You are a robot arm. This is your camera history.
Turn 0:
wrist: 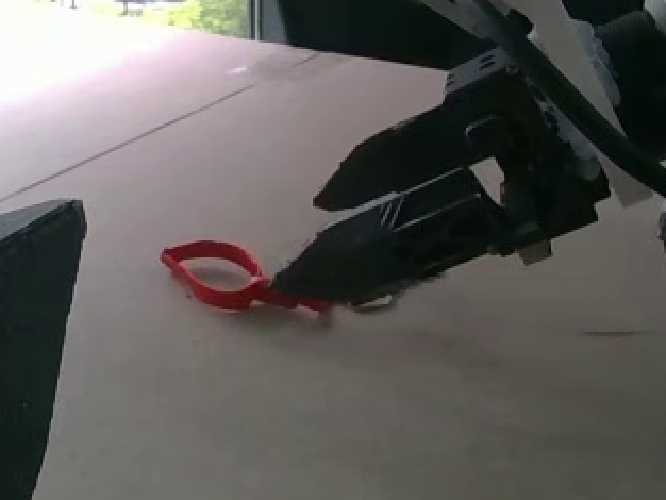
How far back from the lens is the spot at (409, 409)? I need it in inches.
11.1
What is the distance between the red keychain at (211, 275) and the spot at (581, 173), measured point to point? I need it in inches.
6.5
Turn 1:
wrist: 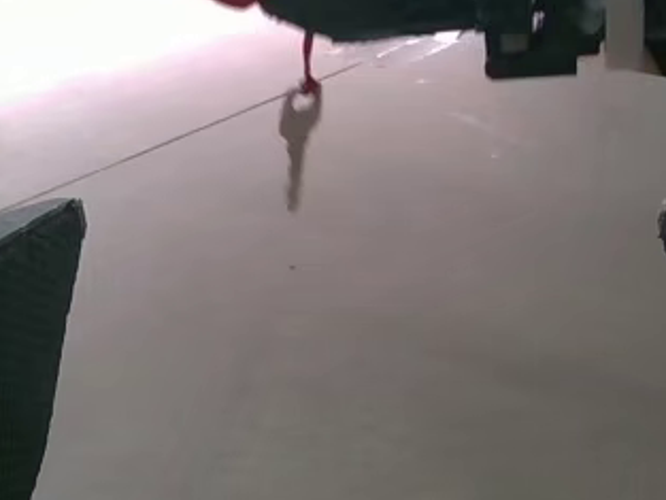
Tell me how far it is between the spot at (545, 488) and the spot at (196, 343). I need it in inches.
4.8
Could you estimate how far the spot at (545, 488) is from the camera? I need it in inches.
9.5
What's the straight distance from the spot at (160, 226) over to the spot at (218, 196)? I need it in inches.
1.6
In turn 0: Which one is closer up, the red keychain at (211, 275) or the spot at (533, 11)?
spot at (533, 11)
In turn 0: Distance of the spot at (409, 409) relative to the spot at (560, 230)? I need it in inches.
3.0
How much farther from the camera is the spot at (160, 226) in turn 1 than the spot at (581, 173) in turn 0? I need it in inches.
4.8
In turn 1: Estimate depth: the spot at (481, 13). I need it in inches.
9.0
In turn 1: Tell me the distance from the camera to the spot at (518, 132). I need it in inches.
19.3
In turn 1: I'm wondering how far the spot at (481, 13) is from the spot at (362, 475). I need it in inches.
5.2
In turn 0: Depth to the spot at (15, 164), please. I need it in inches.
18.1
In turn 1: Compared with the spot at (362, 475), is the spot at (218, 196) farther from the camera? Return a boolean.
True
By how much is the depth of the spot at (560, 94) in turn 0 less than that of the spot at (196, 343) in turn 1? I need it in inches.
3.2
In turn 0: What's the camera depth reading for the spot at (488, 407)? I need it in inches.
11.2
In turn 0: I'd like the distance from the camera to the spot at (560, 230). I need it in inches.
10.4
